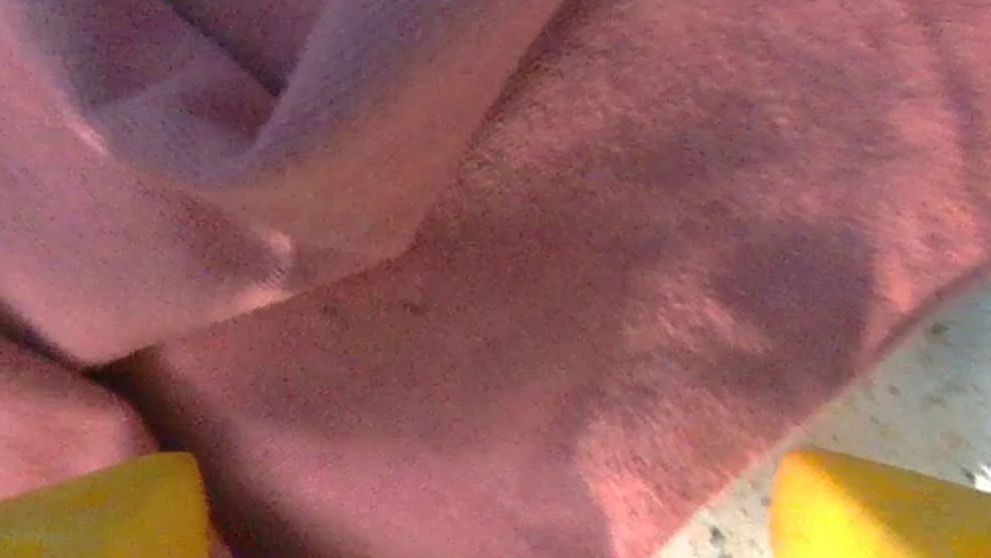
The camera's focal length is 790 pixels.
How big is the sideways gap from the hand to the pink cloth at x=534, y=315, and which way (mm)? Right 6 mm
